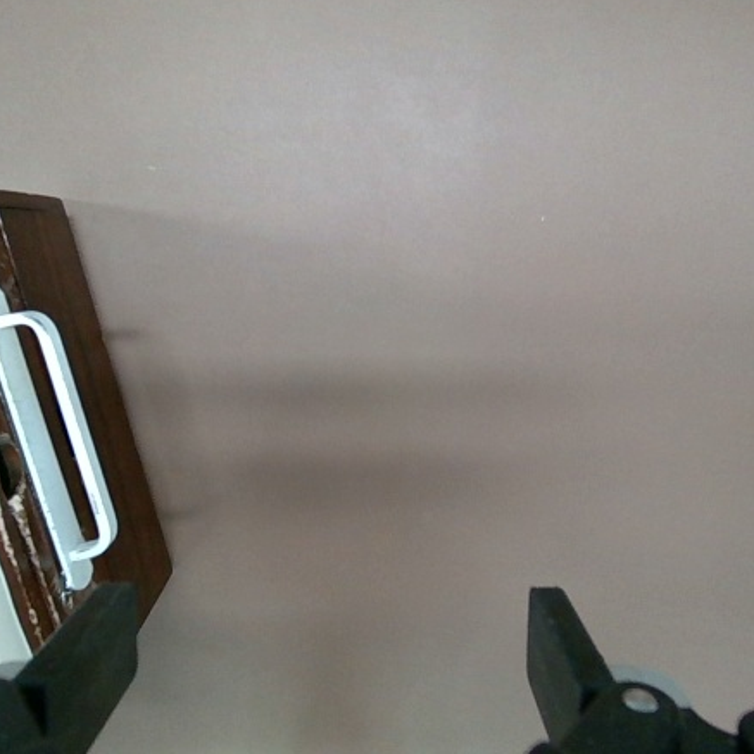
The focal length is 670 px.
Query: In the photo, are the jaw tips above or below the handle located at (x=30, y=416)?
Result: The jaw tips appear below the handle located at (x=30, y=416) in the photo.
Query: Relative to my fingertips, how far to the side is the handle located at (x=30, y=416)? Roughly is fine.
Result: 212 millimeters to the left to line up with the handle located at (x=30, y=416).
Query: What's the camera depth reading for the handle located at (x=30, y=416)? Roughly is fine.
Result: 435 millimeters, roughly.
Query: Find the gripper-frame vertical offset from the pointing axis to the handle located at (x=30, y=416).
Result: For the arm to point straight at the handle located at (x=30, y=416), its up/down shift in the end effector's frame is 37 millimeters down.
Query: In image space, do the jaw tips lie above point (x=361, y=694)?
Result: Yes.
